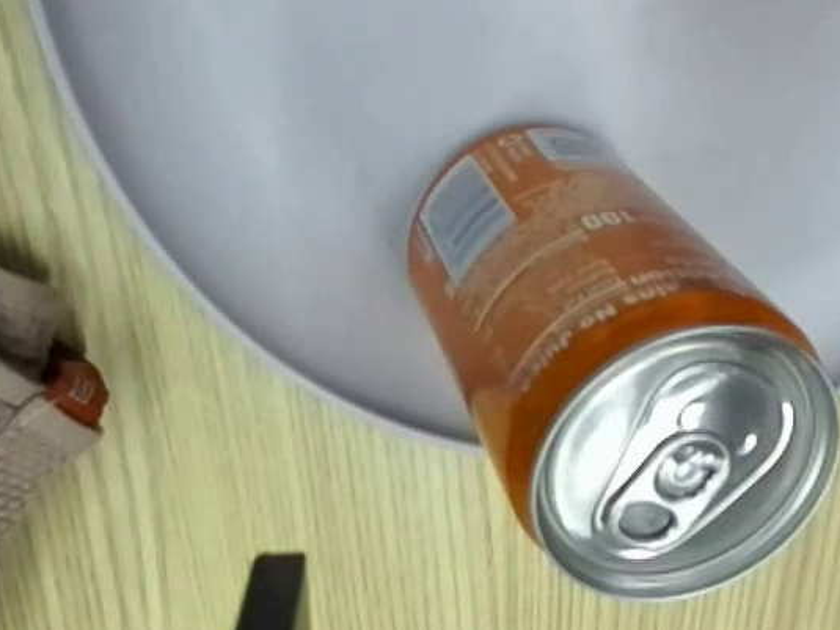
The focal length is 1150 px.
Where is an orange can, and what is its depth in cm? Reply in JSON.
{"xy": [647, 387], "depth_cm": 18.0}
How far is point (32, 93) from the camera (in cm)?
23.9
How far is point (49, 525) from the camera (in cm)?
29.4
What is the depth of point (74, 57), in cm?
22.4
